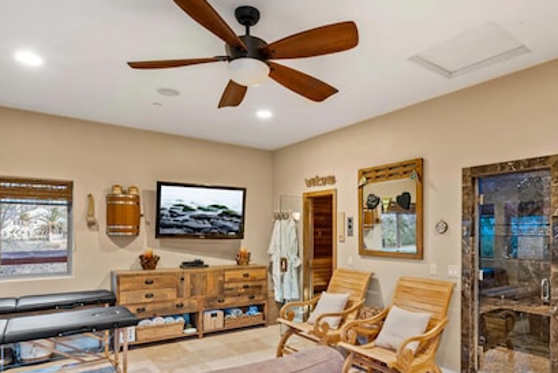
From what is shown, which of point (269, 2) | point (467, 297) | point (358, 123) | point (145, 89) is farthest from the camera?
point (358, 123)

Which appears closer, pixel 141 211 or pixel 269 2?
pixel 269 2

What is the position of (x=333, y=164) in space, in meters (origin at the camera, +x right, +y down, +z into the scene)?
(0.78, -0.28, 5.24)

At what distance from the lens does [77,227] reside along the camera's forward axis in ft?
16.3

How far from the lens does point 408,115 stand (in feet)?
13.9

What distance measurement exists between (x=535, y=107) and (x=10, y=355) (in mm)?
5845

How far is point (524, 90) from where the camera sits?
3.20 metres

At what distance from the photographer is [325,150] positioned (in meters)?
5.42

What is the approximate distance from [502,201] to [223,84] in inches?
112

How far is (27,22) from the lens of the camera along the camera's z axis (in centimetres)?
284

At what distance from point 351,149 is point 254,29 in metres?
2.50

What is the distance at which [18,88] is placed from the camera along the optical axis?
4056mm

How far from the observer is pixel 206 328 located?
5.23 metres

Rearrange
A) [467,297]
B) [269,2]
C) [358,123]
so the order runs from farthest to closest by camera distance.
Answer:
[358,123] → [467,297] → [269,2]

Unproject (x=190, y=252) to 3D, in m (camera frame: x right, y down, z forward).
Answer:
(-1.33, 1.02, 5.75)

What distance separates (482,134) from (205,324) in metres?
4.22

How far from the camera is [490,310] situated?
331cm

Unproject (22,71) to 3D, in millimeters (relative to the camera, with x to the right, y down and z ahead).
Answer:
(-2267, -991, 3661)

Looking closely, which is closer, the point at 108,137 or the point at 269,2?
the point at 269,2

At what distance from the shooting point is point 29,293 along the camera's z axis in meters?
4.55

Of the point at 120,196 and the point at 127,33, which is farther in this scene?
the point at 120,196

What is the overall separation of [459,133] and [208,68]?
96.5 inches

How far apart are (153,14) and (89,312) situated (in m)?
2.71
